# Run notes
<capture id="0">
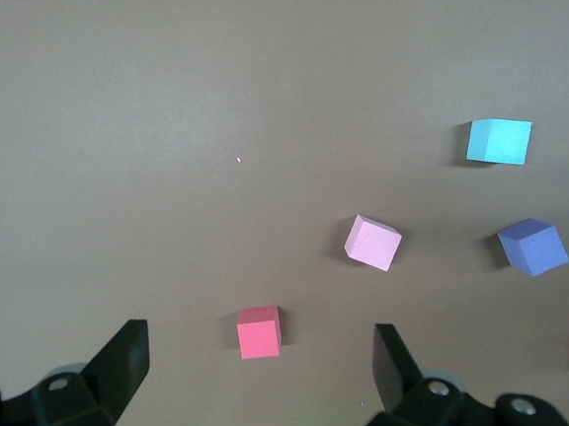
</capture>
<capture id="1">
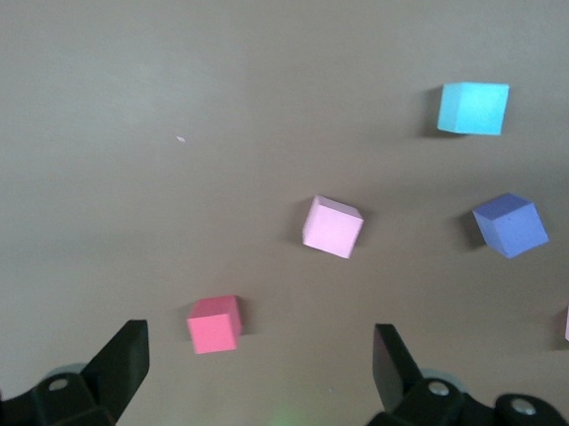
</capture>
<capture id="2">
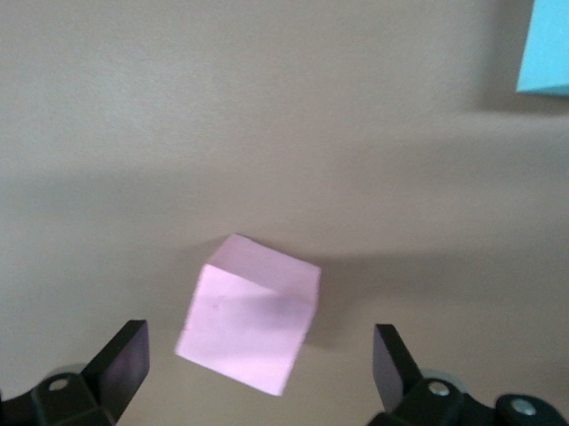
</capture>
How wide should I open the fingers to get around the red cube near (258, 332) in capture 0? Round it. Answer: 3 inches
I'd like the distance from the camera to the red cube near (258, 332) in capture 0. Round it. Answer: 24 inches
